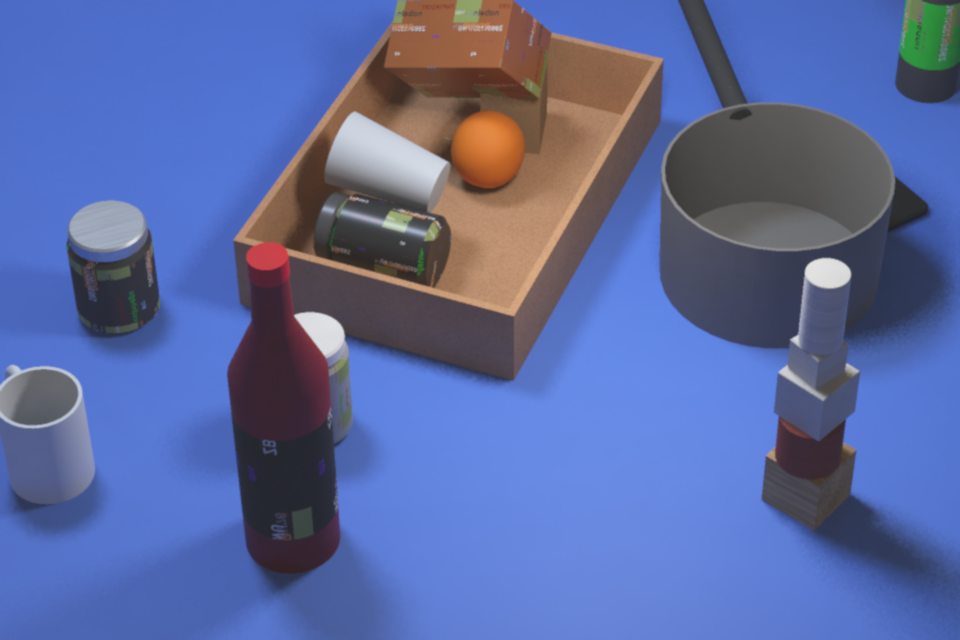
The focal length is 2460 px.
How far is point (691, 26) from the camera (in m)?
2.247
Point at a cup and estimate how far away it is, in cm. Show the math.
Location: (385, 165)
Edge pixels: (333, 143), (439, 196)
Span in the image = sqrt((439 - 333)**2 + (196 - 143)**2) = 119 px
Actual span ~ 10.4 cm
Depth = focal length * actual span / span in the image = 2460 * 10.4 / 119 = 215.0 cm
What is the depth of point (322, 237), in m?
2.154
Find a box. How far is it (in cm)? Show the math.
Location: (468, 48)
Edge pixels: (388, 48), (548, 49)
Span in the image = sqrt((548 - 388)**2 + (49 - 48)**2) = 160 px
Actual span ~ 14.7 cm
Depth = focal length * actual span / span in the image = 2460 * 14.7 / 160 = 226.0 cm
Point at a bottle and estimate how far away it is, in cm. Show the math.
Location: (282, 427)
Edge pixels: (231, 411), (330, 404)
Span in the image = sqrt((330 - 231)**2 + (411 - 404)**2) = 99 px
Actual span ~ 7.4 cm
Depth = focal length * actual span / span in the image = 2460 * 7.4 / 99 = 183.9 cm
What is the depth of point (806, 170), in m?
2.220
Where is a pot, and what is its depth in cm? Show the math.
Location: (766, 202)
Edge pixels: (662, 167), (893, 190)
Span in the image = sqrt((893 - 662)**2 + (190 - 167)**2) = 232 px
Actual span ~ 20.0 cm
Depth = focal length * actual span / span in the image = 2460 * 20.0 / 232 = 212.1 cm
